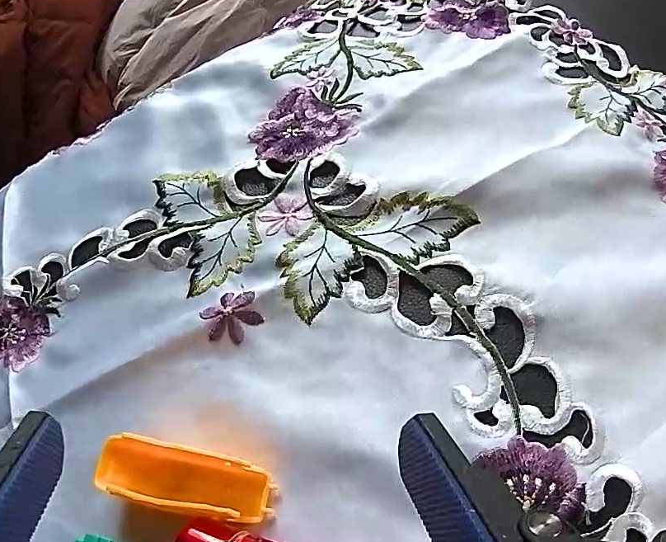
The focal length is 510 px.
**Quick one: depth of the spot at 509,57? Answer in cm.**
28.3 cm

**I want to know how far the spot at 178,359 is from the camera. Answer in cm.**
22.3 cm

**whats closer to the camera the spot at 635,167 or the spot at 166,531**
The spot at 166,531

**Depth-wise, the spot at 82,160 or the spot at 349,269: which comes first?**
The spot at 349,269

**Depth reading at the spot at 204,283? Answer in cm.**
24.4 cm

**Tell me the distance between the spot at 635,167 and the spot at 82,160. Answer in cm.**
35.2 cm

